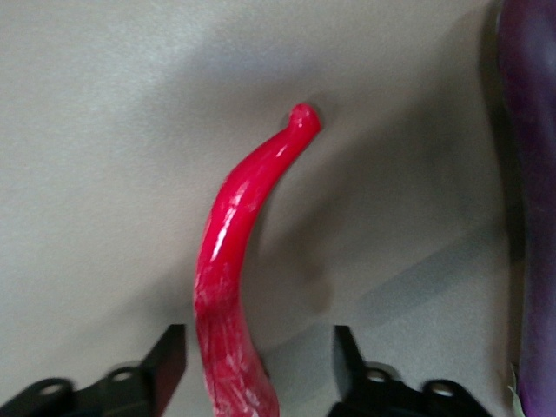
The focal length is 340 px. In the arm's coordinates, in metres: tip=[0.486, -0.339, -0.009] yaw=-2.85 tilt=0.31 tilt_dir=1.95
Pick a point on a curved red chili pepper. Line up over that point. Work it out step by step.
Curved red chili pepper: at (240, 388)
Spot straight below the gripper: (259, 339)
Error right in the picture ~ -0.008 m
Error up in the picture ~ -0.003 m
Picture right, in the arm's axes = (cos(yaw), sin(yaw)) = (cos(-2.85), sin(-2.85)) = (-0.958, -0.287)
Picture up, in the arm's axes = (-sin(yaw), cos(yaw)) = (0.287, -0.958)
Move = error right * picture right + error up * picture up = -0.008 * (-0.958, -0.287) + (-0.003) * (0.287, -0.958) = (0.007, 0.005) m
Target = tip + move = (0.486, -0.339) + (0.007, 0.005) = (0.493, -0.334) m
Distance to move = sqrt(0.007**2 + 0.005**2) = 0.009 m
Lined up to begin with (within 0.02 m)? 0.009 < 0.02, so yes
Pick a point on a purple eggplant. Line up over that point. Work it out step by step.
Purple eggplant: at (527, 21)
Spot straight below the gripper: (259, 339)
Error right in the picture ~ 0.085 m
Error up in the picture ~ 0.133 m
Picture right, in the arm's axes = (cos(yaw), sin(yaw)) = (cos(-2.85), sin(-2.85)) = (-0.958, -0.287)
Picture up, in the arm's axes = (-sin(yaw), cos(yaw)) = (0.287, -0.958)
Move = error right * picture right + error up * picture up = 0.085 * (-0.958, -0.287) + 0.133 * (0.287, -0.958) = (-0.043, -0.152) m
Target = tip + move = (0.486, -0.339) + (-0.043, -0.152) = (0.443, -0.491) m
Distance to move = sqrt((-0.043)**2 + (-0.152)**2) = 0.158 m
Lined up to begin with (within 0.02 m)? 0.158 >= 0.02, so no
